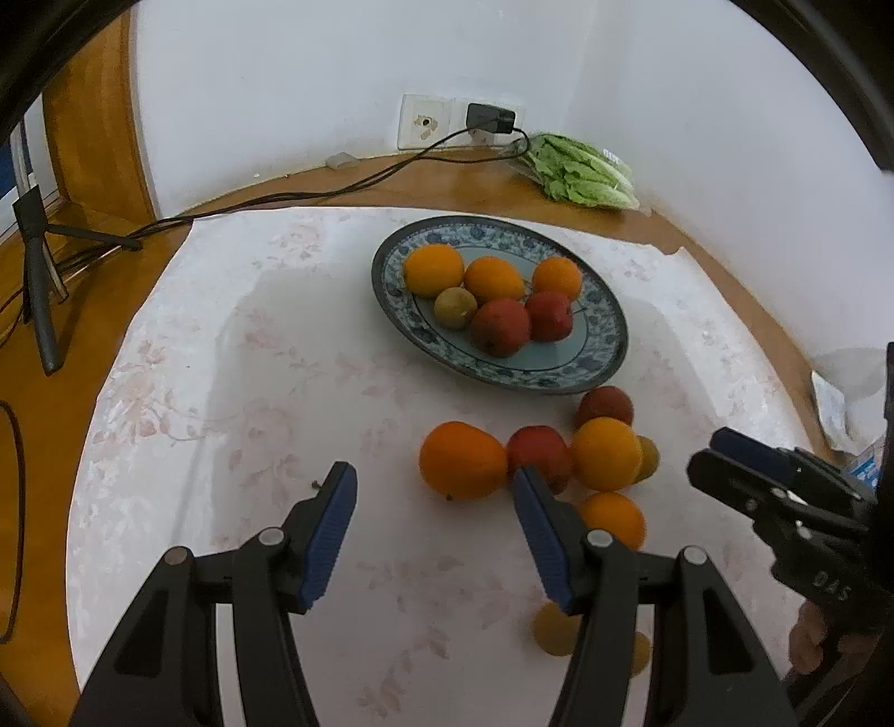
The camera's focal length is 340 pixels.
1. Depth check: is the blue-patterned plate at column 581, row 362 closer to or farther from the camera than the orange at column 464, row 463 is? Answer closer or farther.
farther
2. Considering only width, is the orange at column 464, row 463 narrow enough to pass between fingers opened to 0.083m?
yes
